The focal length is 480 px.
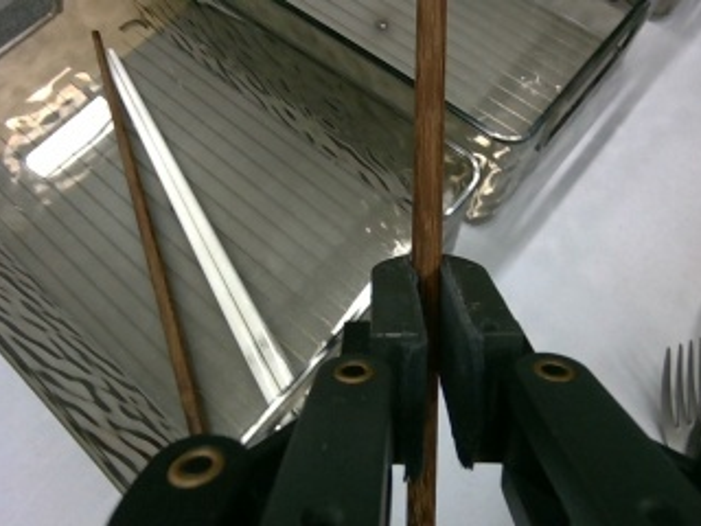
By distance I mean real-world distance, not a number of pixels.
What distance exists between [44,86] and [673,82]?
1.220 feet

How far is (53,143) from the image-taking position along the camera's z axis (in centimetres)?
28.1

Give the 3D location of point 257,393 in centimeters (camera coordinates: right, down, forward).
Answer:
(-4.2, 5.9, 21.7)

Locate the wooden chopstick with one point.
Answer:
(426, 165)

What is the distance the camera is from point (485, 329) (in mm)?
72

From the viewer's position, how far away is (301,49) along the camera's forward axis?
0.702 ft

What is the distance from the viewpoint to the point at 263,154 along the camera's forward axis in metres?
0.266

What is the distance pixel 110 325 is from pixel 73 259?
0.044 m

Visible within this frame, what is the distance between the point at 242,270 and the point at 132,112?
121 millimetres

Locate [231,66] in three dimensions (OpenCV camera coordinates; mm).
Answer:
(-71, -117, 288)

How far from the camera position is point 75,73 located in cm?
29.8

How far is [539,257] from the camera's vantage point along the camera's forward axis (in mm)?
232

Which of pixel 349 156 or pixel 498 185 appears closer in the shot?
pixel 498 185

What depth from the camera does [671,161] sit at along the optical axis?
24.4cm

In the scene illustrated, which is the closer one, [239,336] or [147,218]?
[239,336]

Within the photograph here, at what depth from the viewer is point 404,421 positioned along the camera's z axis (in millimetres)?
73

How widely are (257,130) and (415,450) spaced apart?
232 mm

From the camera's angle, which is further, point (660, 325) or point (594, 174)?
point (594, 174)
